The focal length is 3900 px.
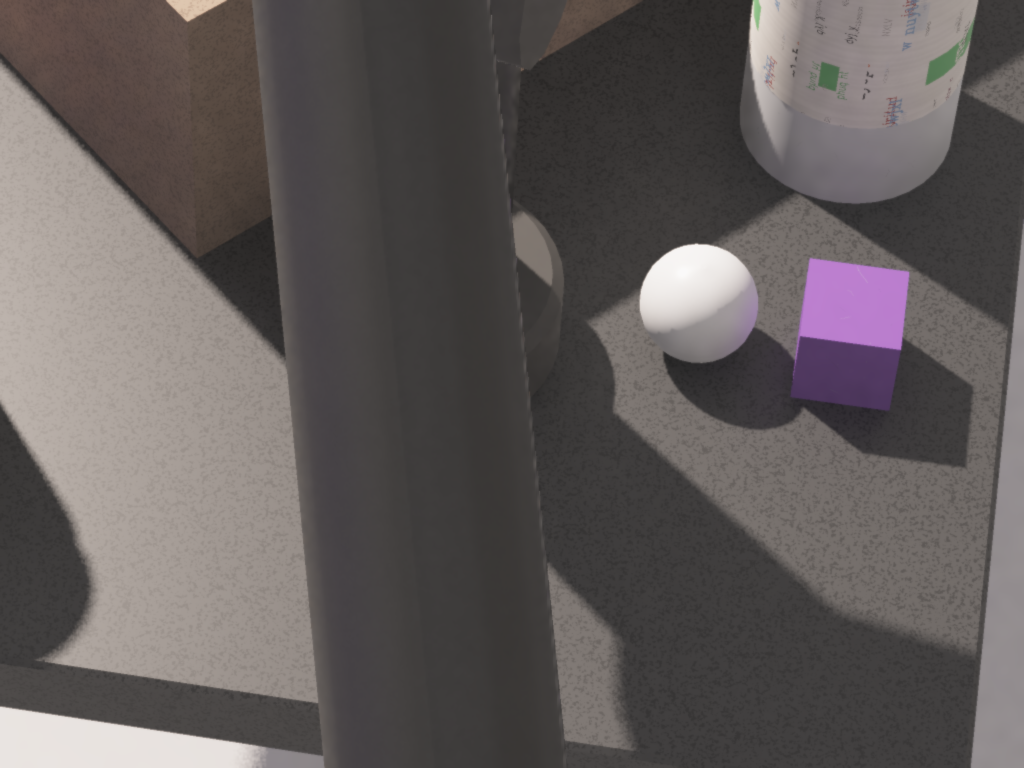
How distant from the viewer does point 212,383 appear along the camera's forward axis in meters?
1.31

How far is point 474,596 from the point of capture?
833 mm

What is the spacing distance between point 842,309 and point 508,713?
48.8 cm

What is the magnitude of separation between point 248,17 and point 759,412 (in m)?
0.22

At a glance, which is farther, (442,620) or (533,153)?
(533,153)

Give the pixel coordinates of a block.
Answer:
(850, 334)

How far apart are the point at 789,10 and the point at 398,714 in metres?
0.53

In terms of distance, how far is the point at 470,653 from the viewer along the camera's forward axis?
32.71 inches

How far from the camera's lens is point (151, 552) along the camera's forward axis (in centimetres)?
126.9

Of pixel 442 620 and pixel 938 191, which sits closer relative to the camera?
pixel 442 620

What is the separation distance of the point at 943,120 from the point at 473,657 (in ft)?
1.87

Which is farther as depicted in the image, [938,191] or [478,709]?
[938,191]

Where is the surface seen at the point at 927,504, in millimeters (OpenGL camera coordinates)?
(138, -40, -1293)

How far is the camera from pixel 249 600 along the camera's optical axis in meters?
1.26

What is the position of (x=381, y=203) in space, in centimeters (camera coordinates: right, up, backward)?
(-2.8, 3.9, -84.0)

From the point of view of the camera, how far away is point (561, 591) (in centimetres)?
126.6

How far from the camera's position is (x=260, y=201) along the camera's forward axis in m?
1.35

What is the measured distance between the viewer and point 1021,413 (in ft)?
7.23
